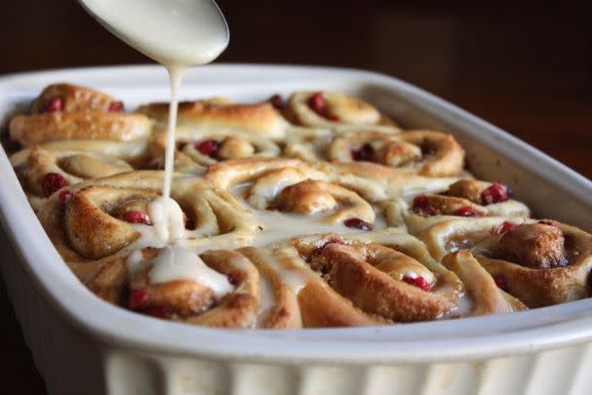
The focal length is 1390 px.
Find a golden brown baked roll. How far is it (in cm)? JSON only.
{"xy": [134, 217], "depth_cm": 56.3}
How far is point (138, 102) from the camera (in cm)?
75.7
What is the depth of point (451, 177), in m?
0.68
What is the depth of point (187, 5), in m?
0.61
